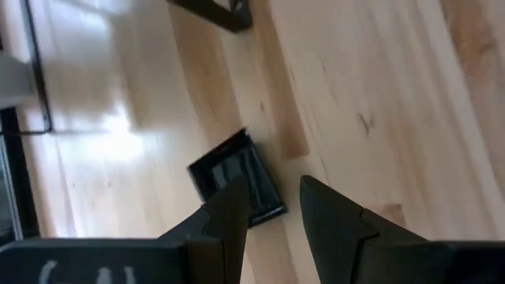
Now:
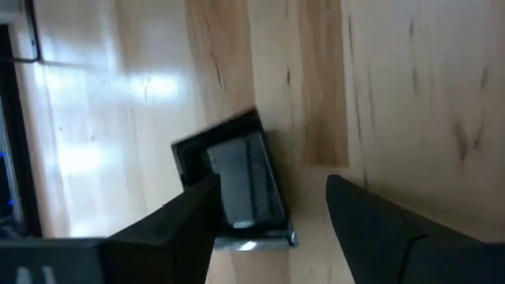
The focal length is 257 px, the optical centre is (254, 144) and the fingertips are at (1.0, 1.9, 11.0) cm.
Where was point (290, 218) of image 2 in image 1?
[282, 199]
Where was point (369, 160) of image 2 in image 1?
[321, 149]
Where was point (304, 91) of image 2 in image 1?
[273, 113]
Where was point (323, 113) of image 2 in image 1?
[288, 125]
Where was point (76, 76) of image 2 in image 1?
[90, 138]
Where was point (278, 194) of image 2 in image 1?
[271, 185]
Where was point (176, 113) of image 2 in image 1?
[184, 149]
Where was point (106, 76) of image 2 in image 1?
[121, 135]
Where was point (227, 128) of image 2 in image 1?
[228, 144]
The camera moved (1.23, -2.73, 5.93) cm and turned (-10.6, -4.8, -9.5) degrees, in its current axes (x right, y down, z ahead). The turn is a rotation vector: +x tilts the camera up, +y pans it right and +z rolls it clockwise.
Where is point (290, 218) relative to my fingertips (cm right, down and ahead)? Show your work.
In image 1: (282, 199)
Lens distortion: small
Corrected for the turn = (282, 199) rotated by (10.6, 4.8, 9.5) degrees = (298, 157)
Disparity in y = 157 - 218 = -61 px
Pixels from centre = 157 - 144 = 13 px
Depth = (focal length · move down - pixels from centre · move ahead) / disparity = (257 · (-2.73) - 13 · 5.93) / (-61) = (-701.61 - 77.09) / (-61) = -778.7 / (-61) = 12.8 cm
Right of the camera = (x - centre x) · depth / focal length = (290 - 254) · 12.8 / 257 = 1.8 cm
Down from the camera = (y - centre y) · depth / focal length = (218 - 144) · 12.8 / 257 = 3.7 cm
From the fingertips = (right, down, depth) - fingertips = (1.8, 3.7, 12.8) - (1.0, 1.9, 11.0) = (0.8, 1.8, 1.8) cm
Between the fingers? no
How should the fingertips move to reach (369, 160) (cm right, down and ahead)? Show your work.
In image 1: (321, 149)
Lens distortion: small
Corrected for the turn = (321, 149) rotated by (10.6, 4.8, 9.5) degrees = (347, 114)
Disparity in y = 114 - 160 = -46 px
Pixels from centre = 114 - 144 = -30 px
Depth = (focal length · move down - pixels from centre · move ahead) / disparity = (257 · (-2.73) - (-30) · 5.93) / (-46) = (-701.61 - (-177.9)) / (-46) = -523.71 / (-46) = 11.4 cm
Right of the camera = (x - centre x) · depth / focal length = (369 - 254) · 11.4 / 257 = 5.1 cm
Down from the camera = (y - centre y) · depth / focal length = (160 - 144) · 11.4 / 257 = 0.7 cm
From the fingertips = (right, down, depth) - fingertips = (5.1, 0.7, 11.4) - (1.0, 1.9, 11.0) = (4.1, -1.2, 0.4) cm
Between the fingers? maybe
